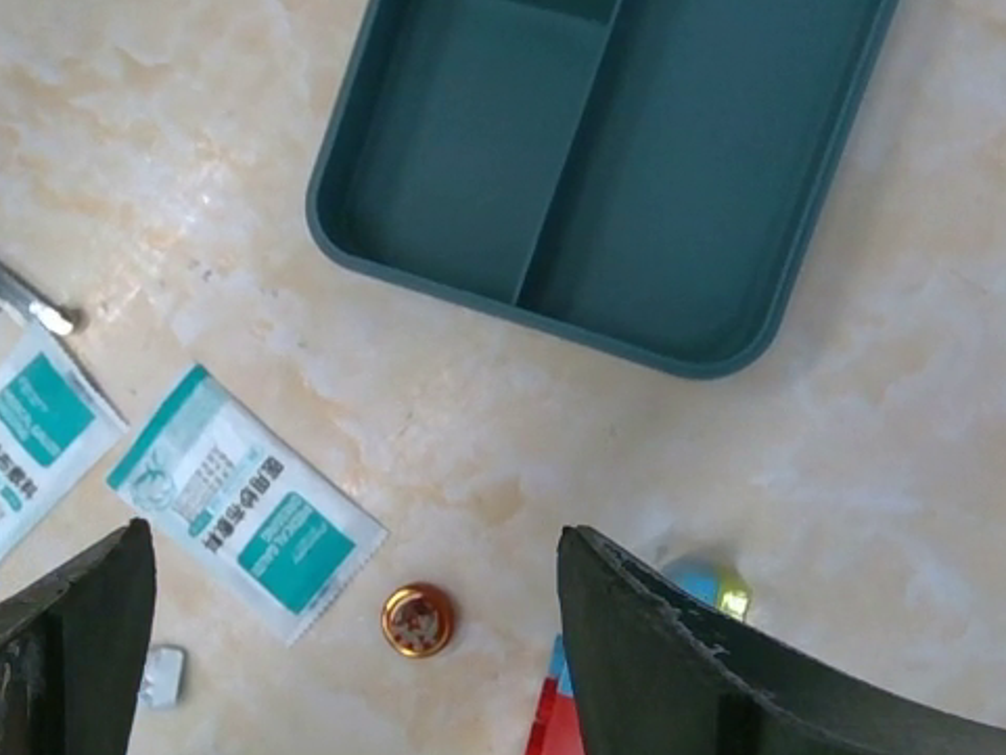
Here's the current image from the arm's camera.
Prompt: Is the small round tin located at (419, 620) too wide for the fingers, given they open to 4 cm? Return a boolean.
Response: False

Prompt: Going by the image alone, is the teal tray located at (622, 122) on the right or the left of the small round tin located at (419, 620)?
Response: Right.

Prompt: To be placed on the small round tin located at (419, 620), does the teal tray located at (622, 122) have to go down or up in the frame?
Response: Down.

